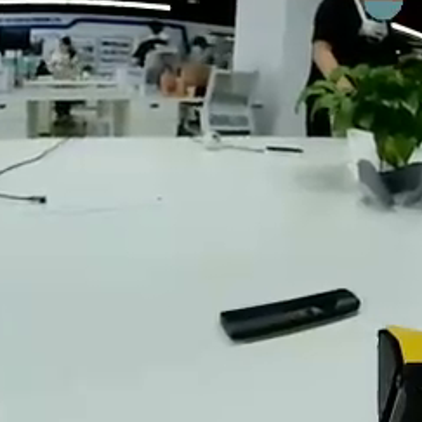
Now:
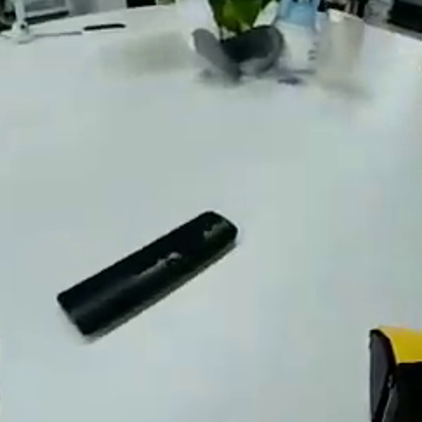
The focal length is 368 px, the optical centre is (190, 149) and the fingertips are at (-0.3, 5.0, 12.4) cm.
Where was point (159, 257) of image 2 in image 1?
[302, 307]
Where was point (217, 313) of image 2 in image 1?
[333, 351]
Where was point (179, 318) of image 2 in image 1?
[307, 349]
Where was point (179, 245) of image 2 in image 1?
[318, 304]
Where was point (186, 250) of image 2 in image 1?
[323, 308]
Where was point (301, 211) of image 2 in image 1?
[414, 302]
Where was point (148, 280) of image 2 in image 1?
[292, 319]
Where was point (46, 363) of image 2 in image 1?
[200, 355]
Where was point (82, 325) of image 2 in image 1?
[234, 334]
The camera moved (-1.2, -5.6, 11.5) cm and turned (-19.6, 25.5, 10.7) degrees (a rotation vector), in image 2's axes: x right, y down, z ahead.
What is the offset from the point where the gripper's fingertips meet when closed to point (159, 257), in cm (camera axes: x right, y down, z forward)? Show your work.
Match in image 1: (302, 307)
Lens distortion: too large to triangulate
Depth by eye ≈ 26.2 cm
Right of the camera ≈ -2.3 cm
Down from the camera ≈ 7.9 cm
Offset = (right, down, depth) - fingertips = (-2.3, 7.9, 26.2) - (-0.3, 5.0, 12.4) = (-2.0, 2.9, 13.8) cm
If I closed now, would that point be between the fingertips? no
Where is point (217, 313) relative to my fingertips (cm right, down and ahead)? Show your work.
Match in image 1: (333, 351)
Lens distortion: too large to triangulate
Depth by eye ≈ 23.6 cm
Right of the camera ≈ 1.9 cm
Down from the camera ≈ 11.3 cm
Offset = (right, down, depth) - fingertips = (1.9, 11.3, 23.6) - (-0.3, 5.0, 12.4) = (2.2, 6.3, 11.2) cm
If I closed now, would that point be between the fingertips? no
